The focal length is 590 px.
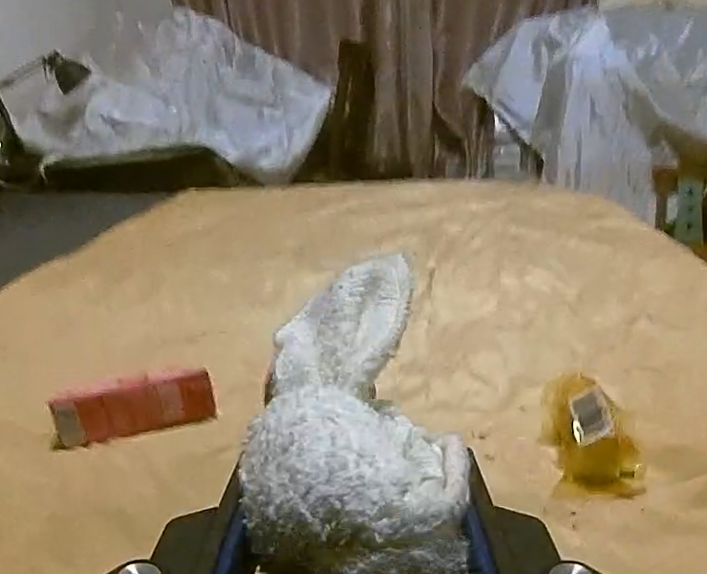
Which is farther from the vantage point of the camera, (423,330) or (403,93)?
(403,93)

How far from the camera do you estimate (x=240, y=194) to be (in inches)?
56.38

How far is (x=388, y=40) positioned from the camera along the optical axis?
2406 millimetres

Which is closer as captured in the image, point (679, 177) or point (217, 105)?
point (679, 177)

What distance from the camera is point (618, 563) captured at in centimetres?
26.7

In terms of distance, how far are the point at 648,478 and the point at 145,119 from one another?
6.722 ft

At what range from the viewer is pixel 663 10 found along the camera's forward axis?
6.138 feet

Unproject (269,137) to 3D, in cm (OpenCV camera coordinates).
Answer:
(-31.4, -56.6, 214.7)

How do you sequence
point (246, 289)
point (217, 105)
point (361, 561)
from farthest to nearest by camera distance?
point (217, 105), point (246, 289), point (361, 561)

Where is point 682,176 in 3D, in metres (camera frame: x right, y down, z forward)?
(1.124, -0.391, 1.760)

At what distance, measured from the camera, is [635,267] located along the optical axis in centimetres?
74.7

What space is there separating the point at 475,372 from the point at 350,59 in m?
1.99

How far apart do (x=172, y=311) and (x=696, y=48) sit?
6.408ft

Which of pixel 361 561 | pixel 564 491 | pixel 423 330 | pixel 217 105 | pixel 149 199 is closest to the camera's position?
pixel 361 561

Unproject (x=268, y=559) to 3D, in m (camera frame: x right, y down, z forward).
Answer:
(-0.015, 0.047, 0.093)

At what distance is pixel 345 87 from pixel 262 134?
414 millimetres

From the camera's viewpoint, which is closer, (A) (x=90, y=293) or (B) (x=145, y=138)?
(A) (x=90, y=293)

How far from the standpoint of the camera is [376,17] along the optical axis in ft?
7.90

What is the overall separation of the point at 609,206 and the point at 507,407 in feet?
2.84

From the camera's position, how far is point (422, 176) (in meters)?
2.59

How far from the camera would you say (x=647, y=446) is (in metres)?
0.37

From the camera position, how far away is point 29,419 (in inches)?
17.16

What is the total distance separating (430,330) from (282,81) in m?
2.11
